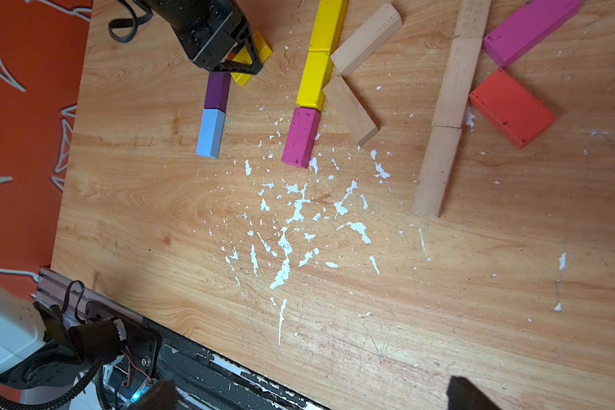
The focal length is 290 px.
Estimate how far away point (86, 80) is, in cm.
59.3
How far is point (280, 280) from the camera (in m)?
0.345
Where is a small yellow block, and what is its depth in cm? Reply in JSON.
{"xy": [334, 3], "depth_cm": 32.5}
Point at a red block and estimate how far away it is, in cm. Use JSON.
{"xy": [507, 103], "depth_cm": 24.1}
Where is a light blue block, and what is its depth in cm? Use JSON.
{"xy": [213, 118], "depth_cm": 39.7}
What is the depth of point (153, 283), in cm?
44.9
